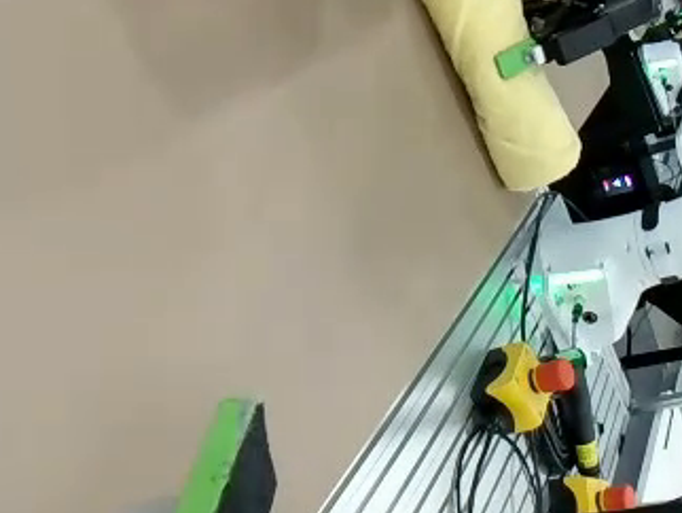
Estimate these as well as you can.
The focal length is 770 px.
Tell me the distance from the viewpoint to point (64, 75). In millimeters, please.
342
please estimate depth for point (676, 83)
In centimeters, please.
196.8
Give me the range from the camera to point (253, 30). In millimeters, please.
457
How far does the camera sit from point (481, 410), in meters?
0.848
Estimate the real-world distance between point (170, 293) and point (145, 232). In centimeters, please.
3.2
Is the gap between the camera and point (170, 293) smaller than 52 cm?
Yes
